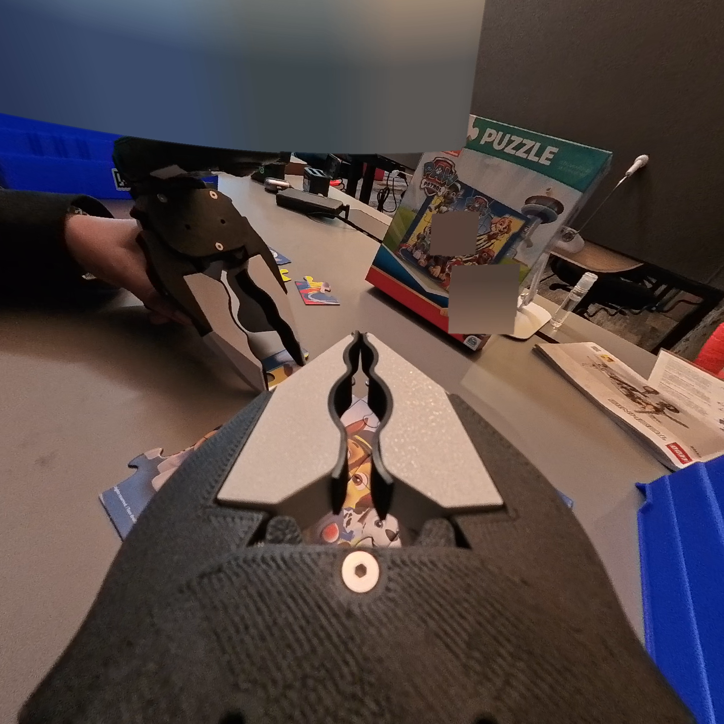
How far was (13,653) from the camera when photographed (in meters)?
0.12

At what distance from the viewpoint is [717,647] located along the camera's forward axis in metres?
0.15

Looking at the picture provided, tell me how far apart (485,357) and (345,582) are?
1.173 feet

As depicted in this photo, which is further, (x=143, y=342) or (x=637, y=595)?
(x=143, y=342)

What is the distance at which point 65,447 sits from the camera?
18.1cm

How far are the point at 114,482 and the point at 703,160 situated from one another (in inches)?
20.74

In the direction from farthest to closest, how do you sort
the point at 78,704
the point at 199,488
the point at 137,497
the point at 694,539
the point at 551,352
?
the point at 551,352 > the point at 694,539 > the point at 137,497 > the point at 199,488 > the point at 78,704

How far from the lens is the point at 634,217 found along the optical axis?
0.995 ft

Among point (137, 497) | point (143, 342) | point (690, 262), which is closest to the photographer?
point (137, 497)

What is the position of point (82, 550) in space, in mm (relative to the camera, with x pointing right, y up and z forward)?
(-137, -92, 148)

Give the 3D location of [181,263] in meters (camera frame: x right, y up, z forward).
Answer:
(-0.122, 0.067, 0.205)

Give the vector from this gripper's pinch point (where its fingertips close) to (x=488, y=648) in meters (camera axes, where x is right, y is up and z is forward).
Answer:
(0.018, -0.054, -0.111)

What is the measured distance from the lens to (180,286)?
0.660ft

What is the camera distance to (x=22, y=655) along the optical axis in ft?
0.39

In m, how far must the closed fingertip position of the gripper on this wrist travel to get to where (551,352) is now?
0.35

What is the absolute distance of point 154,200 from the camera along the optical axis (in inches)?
7.74

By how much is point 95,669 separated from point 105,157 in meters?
0.60

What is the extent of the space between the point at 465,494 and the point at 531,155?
0.36m

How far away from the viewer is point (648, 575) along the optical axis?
202 millimetres

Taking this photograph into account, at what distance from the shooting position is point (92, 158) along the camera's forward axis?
415mm

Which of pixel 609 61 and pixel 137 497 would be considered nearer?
pixel 137 497

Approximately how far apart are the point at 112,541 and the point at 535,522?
0.20 meters

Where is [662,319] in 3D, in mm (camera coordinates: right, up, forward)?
(2826, 395, 2854)

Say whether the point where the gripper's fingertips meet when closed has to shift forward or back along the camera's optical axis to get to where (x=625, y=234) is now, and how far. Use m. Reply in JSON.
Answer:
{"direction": "forward", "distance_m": 0.155}

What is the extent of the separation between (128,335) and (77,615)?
7.92 inches

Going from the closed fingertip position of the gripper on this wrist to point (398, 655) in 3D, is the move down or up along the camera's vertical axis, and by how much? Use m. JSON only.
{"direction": "down", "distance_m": 0.054}

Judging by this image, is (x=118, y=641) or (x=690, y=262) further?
(x=690, y=262)
